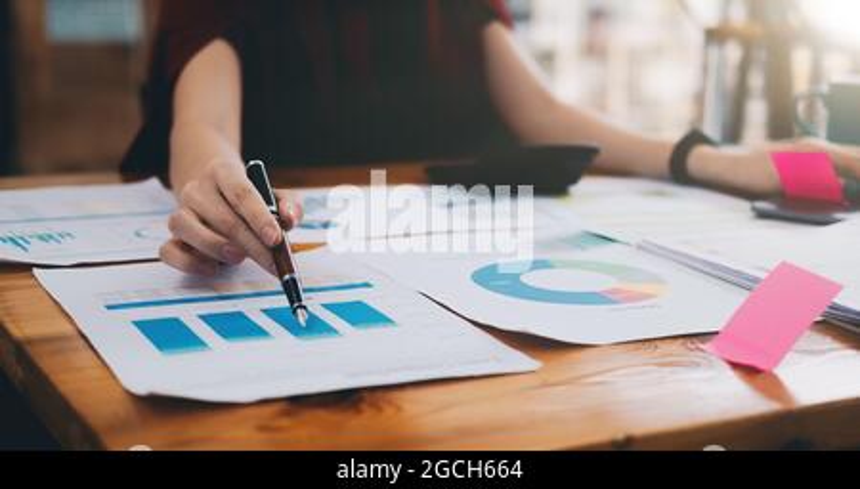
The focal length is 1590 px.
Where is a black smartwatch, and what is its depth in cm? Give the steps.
Pixel: (685, 155)
Endpoints: (675, 182), (700, 130)
Apparent size = sqrt((700 - 675)^2 + (182 - 130)^2) = 58 px
Physical size ≈ 5.7 cm
Distance = focal length * physical size / apparent size = 1590 * 5.7 / 58 = 156.3 cm
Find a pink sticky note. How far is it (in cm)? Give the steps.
Pixel: (774, 318)
Endpoints: (727, 360), (822, 277)
Apparent size = sqrt((822 - 727)^2 + (360 - 277)^2) = 126 px
Physical size ≈ 8.1 cm
Distance = focal length * physical size / apparent size = 1590 * 8.1 / 126 = 102.2 cm
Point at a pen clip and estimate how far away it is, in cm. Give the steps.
Pixel: (262, 184)
Endpoints: (251, 161), (278, 214)
Apparent size = sqrt((278 - 251)^2 + (214 - 161)^2) = 59 px
Physical size ≈ 4.5 cm
Distance = focal length * physical size / apparent size = 1590 * 4.5 / 59 = 121.3 cm
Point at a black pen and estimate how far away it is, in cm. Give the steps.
Pixel: (283, 247)
Endpoints: (255, 161), (302, 325)
Apparent size = sqrt((302 - 255)^2 + (325 - 161)^2) = 171 px
Physical size ≈ 11.6 cm
Distance = focal length * physical size / apparent size = 1590 * 11.6 / 171 = 107.9 cm
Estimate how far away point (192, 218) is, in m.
1.145
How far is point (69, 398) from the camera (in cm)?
90.9
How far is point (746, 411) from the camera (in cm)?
91.5
